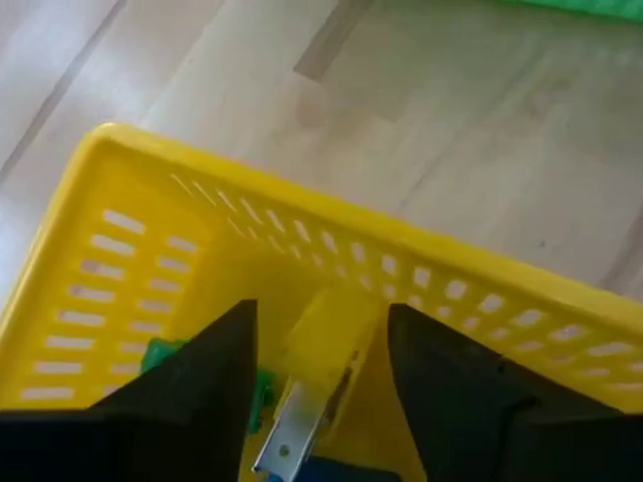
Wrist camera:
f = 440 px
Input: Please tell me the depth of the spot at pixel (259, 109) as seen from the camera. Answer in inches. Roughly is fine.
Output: 6 in
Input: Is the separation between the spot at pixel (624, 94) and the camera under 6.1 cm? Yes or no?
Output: no
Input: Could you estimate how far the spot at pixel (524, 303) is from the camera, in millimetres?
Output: 80 mm
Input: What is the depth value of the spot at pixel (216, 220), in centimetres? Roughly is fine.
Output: 14 cm
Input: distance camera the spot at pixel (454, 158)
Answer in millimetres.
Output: 140 mm
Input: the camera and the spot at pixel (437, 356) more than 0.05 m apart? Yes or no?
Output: yes
